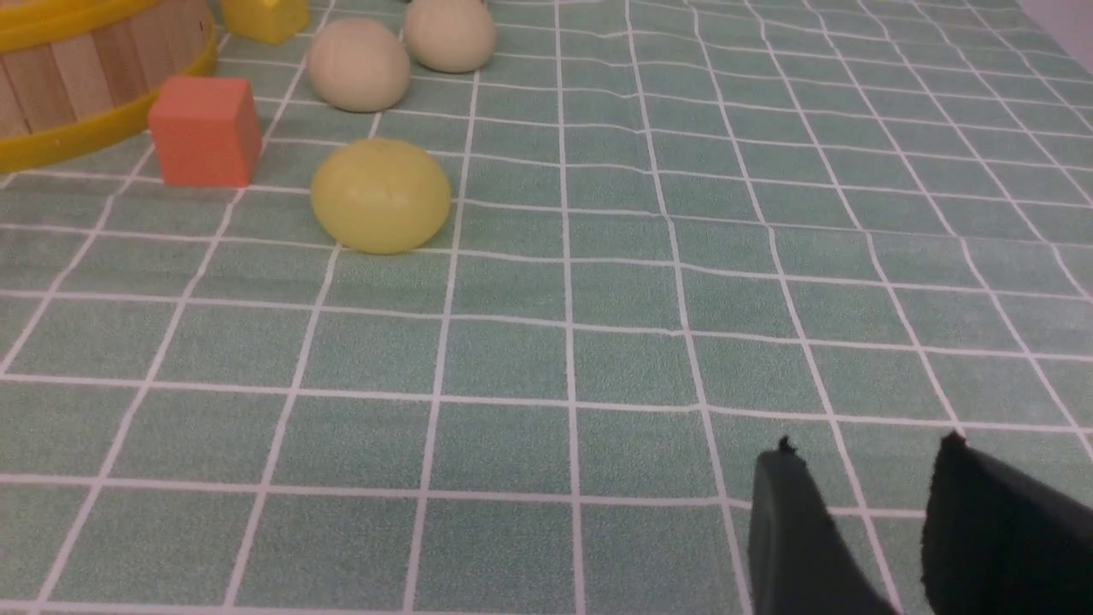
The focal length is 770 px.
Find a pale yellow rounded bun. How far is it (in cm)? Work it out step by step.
Position in the image: (359, 61)
Endpoints: (306, 65), (409, 65)
Size in pixels = 409 - 306 = 103 px
Physical size: about 5.1 cm
Depth = focal length * physical size / size in pixels = 770 * 5.1 / 103 = 38.1 cm
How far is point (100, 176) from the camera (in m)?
0.35
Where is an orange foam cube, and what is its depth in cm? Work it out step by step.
Position in the image: (202, 116)
Endpoints: (149, 130), (260, 132)
Size in pixels = sqrt((260 - 149)^2 + (132 - 130)^2) = 111 px
Physical size: about 4.6 cm
Depth = focal length * physical size / size in pixels = 770 * 4.6 / 111 = 31.9 cm
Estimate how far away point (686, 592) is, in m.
0.23
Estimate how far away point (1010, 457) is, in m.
0.27
